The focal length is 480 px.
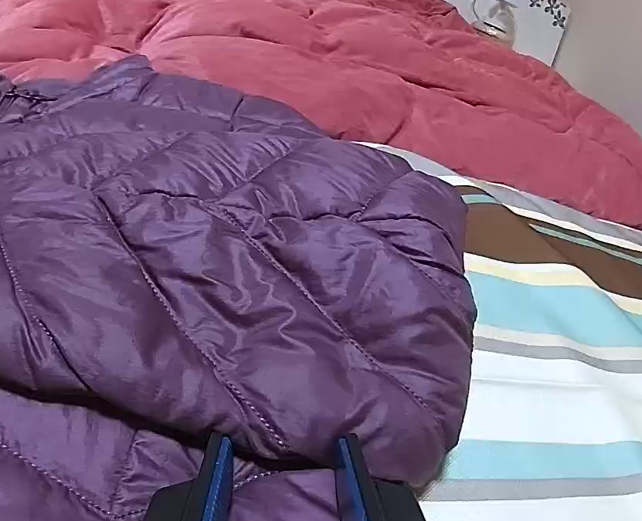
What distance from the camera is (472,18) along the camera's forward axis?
2072 millimetres

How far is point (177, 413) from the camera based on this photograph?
0.116m

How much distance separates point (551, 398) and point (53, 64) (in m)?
0.549

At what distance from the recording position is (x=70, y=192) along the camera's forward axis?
15.4cm

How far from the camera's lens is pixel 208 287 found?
139 millimetres

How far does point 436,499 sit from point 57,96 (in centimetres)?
32.2

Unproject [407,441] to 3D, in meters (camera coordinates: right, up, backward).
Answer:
(0.025, -0.051, -0.127)

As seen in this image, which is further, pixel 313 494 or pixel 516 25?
pixel 516 25

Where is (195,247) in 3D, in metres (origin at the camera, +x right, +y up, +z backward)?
(-0.040, 0.005, -0.149)

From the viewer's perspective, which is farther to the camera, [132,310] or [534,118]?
[534,118]

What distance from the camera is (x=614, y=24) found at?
171.8 cm

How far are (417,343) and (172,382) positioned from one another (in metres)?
0.076

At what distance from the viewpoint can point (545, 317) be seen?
243 mm

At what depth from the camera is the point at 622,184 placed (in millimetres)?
625

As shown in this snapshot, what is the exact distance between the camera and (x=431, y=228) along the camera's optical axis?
184mm

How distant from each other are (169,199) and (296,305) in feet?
0.205

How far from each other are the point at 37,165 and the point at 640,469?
0.300 meters

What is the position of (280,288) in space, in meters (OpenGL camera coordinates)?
(-0.012, -0.009, -0.147)

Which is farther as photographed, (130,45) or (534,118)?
(534,118)

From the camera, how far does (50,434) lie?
0.108 m

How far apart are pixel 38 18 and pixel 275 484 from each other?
0.730m

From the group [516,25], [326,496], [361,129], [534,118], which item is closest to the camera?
[326,496]

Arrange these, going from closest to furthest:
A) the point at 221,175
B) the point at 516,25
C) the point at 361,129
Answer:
the point at 221,175 < the point at 361,129 < the point at 516,25
